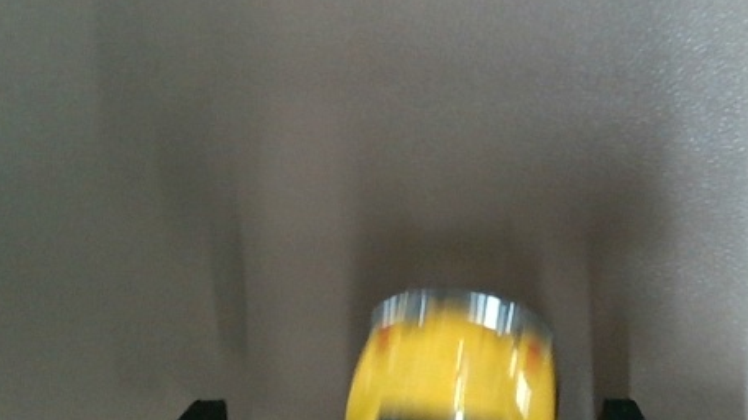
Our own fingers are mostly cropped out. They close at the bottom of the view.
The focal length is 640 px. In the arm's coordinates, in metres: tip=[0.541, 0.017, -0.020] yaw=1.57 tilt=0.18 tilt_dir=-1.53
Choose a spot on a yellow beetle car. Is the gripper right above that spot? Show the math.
Yellow beetle car: at (453, 394)
Going straight down, the gripper lands at: (416, 411)
Error right in the picture ≈ 0.018 m
Error up in the picture ≈ 0.024 m
Picture right, in the arm's axes = (cos(yaw), sin(yaw)) = (cos(1.57), sin(1.57)) = (0.001, 1.000)
Picture up, in the arm's axes = (-sin(yaw), cos(yaw)) = (-1.000, 0.001)
Move = error right × picture right + error up × picture up = 0.018 × (0.001, 1.000) + 0.024 × (-1.000, 0.001) = (-0.024, 0.018) m
New position = tip + move = (0.541, 0.017) + (-0.024, 0.018) = (0.517, 0.035) m
Distance to move = √((-0.024)² + 0.018²) = 0.030 m
Lined up (within 0.02 m)? 0.030 ≥ 0.02, so no
